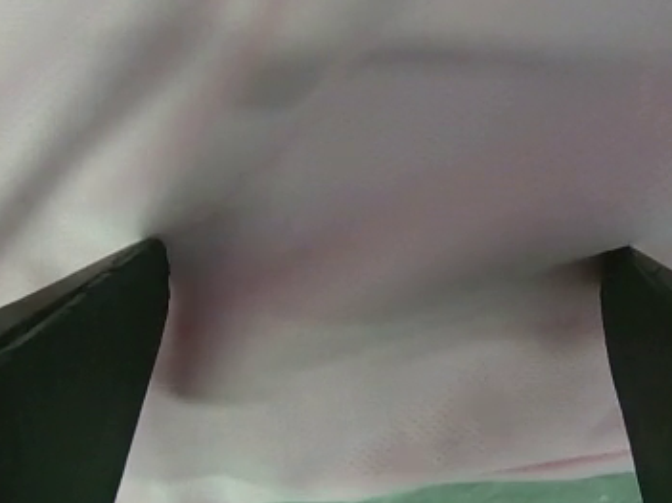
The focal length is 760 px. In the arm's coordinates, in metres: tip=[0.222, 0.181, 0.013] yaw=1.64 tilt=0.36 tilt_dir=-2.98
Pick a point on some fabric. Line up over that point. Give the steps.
Fabric: at (403, 14)
Going straight down, the gripper lands at: (381, 254)
Gap right in the picture ≈ 0.004 m
Gap up in the picture ≈ 0.050 m
Picture right, in the arm's axes = (cos(yaw), sin(yaw)) = (cos(1.64), sin(1.64)) = (-0.069, 0.998)
Picture up, in the arm's axes = (-sin(yaw), cos(yaw)) = (-0.998, -0.069)
Move = gap right × picture right + gap up × picture up = 0.004 × (-0.069, 0.998) + 0.050 × (-0.998, -0.069) = (-0.050, 0.001) m
Goal = tip + move = (0.222, 0.181) + (-0.050, 0.001) = (0.172, 0.182) m
Distance to move = √((-0.050)² + 0.001²) = 0.050 m
Lined up to begin with (within 0.02 m)? 0.050 ≥ 0.02, so no
